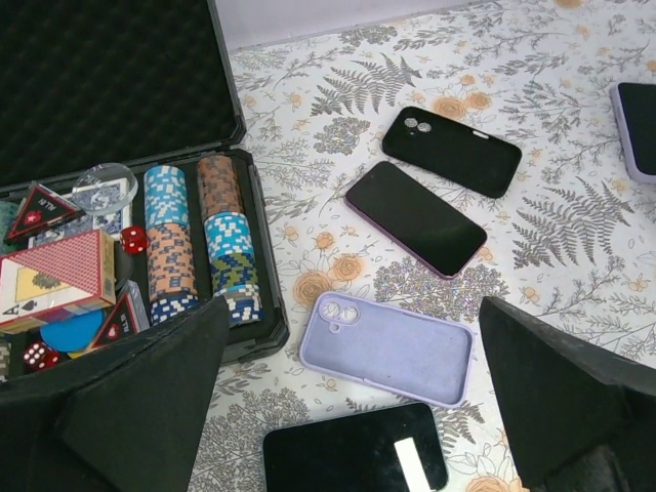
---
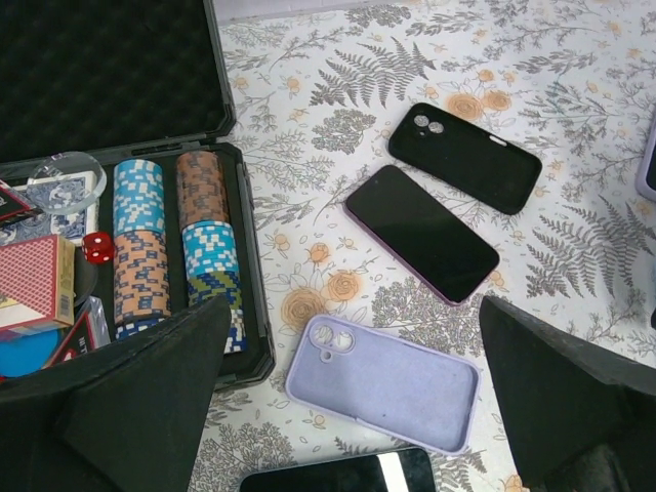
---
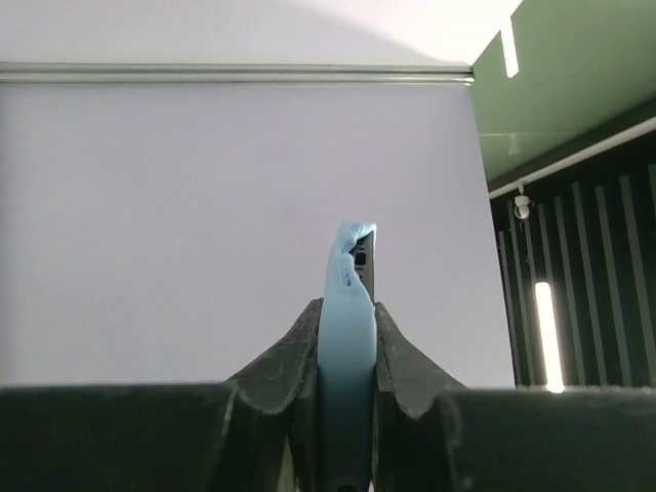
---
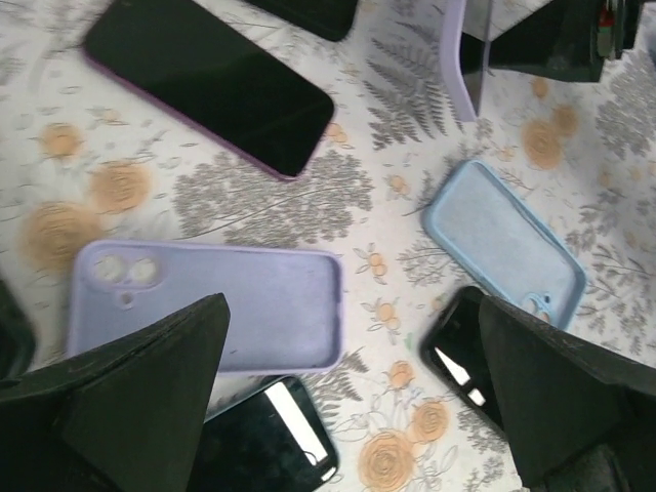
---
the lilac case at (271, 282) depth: 27.5 centimetres.
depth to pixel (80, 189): 25.4 centimetres.
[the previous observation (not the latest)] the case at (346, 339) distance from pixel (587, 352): 252.7 centimetres.
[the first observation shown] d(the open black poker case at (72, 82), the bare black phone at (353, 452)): 44.5 centimetres.
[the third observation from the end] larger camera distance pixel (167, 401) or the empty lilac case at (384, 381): The empty lilac case at (384, 381).
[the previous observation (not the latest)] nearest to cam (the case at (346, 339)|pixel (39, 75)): The case at (346, 339).
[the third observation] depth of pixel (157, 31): 75.5 centimetres.
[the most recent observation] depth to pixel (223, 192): 28.0 centimetres.
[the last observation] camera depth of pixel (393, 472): 28.7 centimetres.
